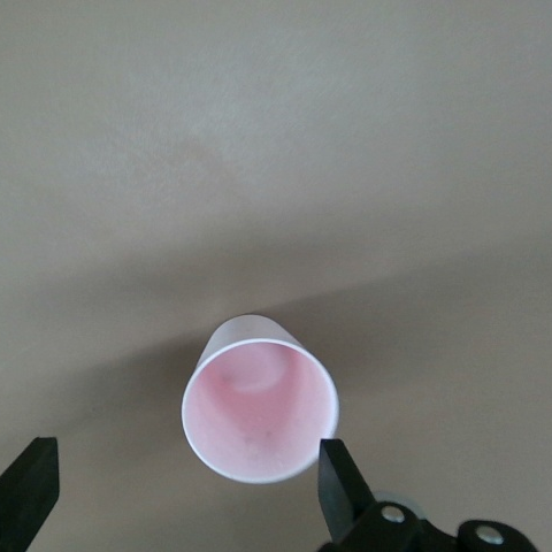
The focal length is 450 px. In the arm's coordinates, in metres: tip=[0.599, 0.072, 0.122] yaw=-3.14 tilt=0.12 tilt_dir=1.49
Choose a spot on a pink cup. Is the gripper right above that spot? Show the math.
Pink cup: at (236, 390)
Spot straight below the gripper: (204, 335)
Error right in the picture ~ 0.020 m
Error up in the picture ~ -0.036 m
Picture right, in the arm's axes = (cos(yaw), sin(yaw)) = (cos(-3.14), sin(-3.14)) = (-1.000, -0.002)
Picture up, in the arm's axes = (-sin(yaw), cos(yaw)) = (0.002, -1.000)
Move = error right * picture right + error up * picture up = 0.020 * (-1.000, -0.002) + (-0.036) * (0.002, -1.000) = (-0.020, 0.036) m
Target = tip + move = (0.599, 0.072) + (-0.020, 0.036) = (0.579, 0.108) m
Distance to move = sqrt((-0.020)**2 + 0.036**2) = 0.041 m
Lined up (within 0.02 m)? 0.041 >= 0.02, so no
